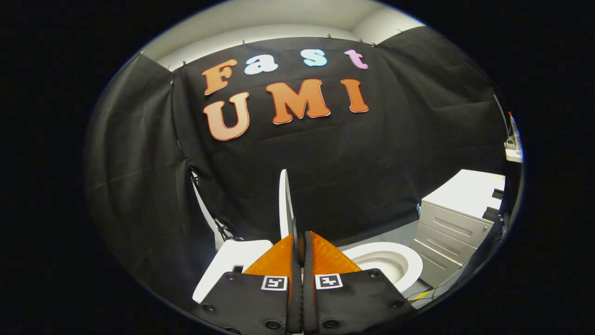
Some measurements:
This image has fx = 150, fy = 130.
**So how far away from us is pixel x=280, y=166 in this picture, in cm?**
89.4 cm from the camera.

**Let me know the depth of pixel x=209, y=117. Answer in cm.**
80.3 cm or so.

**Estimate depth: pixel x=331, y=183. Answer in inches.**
That's 37.2 in.

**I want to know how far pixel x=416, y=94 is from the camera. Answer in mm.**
I'd estimate 821 mm.

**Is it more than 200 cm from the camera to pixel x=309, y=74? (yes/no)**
no

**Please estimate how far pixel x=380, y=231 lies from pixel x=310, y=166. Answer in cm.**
roughly 85.2 cm

